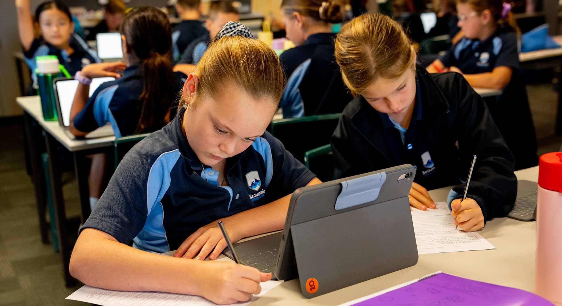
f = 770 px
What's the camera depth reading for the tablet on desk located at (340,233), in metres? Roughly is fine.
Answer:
1.3 meters
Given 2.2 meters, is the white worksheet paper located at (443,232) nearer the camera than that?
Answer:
Yes
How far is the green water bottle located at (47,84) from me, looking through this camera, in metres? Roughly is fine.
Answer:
2.4 meters
